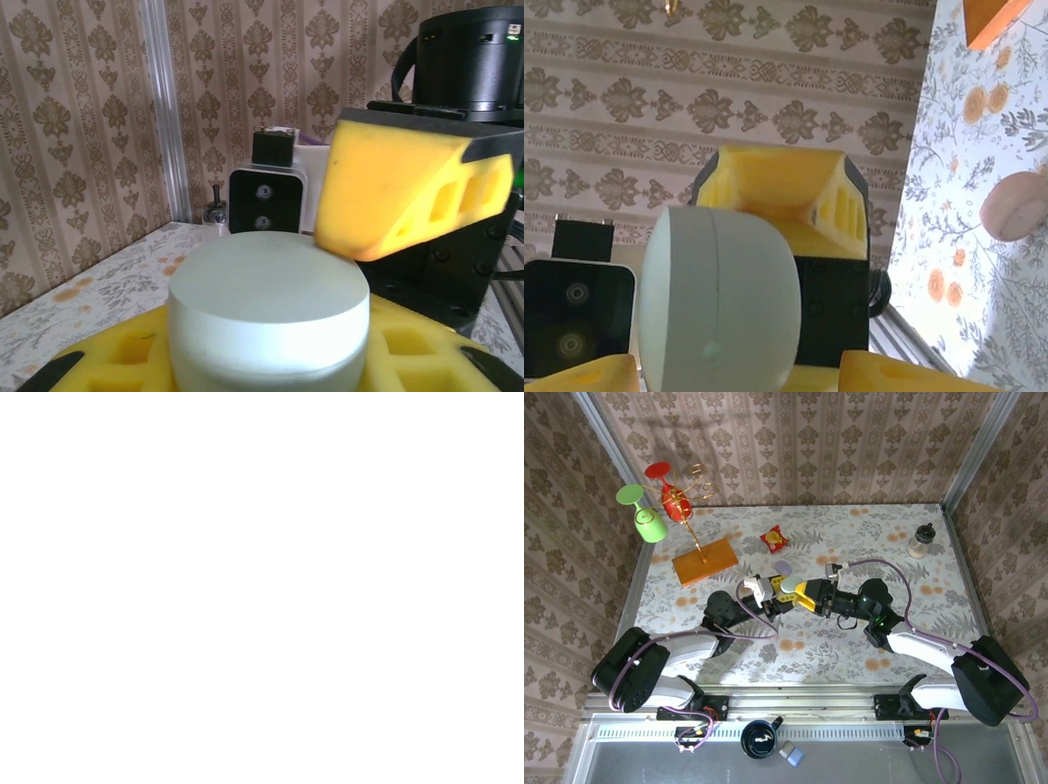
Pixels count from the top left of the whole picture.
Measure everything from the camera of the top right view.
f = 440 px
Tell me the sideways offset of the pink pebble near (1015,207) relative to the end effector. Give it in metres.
Just about 0.216 m to the right.
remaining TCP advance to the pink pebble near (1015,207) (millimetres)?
Close to 228 mm.
